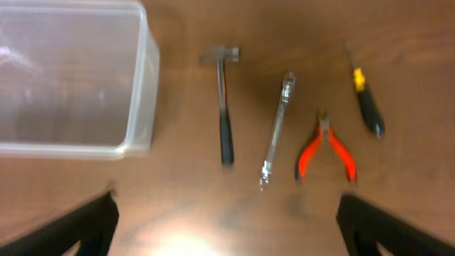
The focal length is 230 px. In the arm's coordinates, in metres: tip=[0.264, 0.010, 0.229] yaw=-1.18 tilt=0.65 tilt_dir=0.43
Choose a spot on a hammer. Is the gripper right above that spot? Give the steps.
Hammer: pixel (223, 53)
Where the gripper would land: (230, 189)
Gap right in the picture ≈ -0.012 m
Gap up in the picture ≈ 0.209 m
Picture right, in the arm's axes = (cos(yaw), sin(yaw)) = (cos(-1.18), sin(-1.18)) = (0.381, -0.925)
Picture up, in the arm's axes = (-sin(yaw), cos(yaw)) = (0.925, 0.381)
Move = gap right × picture right + gap up × picture up = -0.012 × (0.381, -0.925) + 0.209 × (0.925, 0.381) = (0.189, 0.091) m
Goal = tip + move = (0.264, 0.010) + (0.189, 0.091) = (0.453, 0.101) m
Distance to move = √(0.189² + 0.091²) = 0.210 m
Lined up (within 0.02 m)? 0.210 ≥ 0.02, so no
